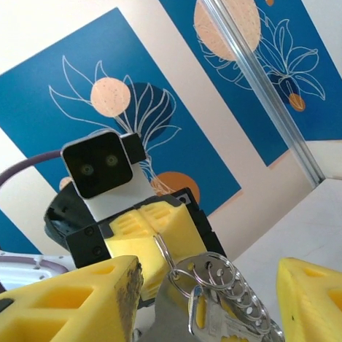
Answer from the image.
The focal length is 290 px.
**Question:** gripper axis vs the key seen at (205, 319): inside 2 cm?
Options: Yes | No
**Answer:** No

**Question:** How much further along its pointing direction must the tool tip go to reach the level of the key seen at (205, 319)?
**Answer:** 0.014 m

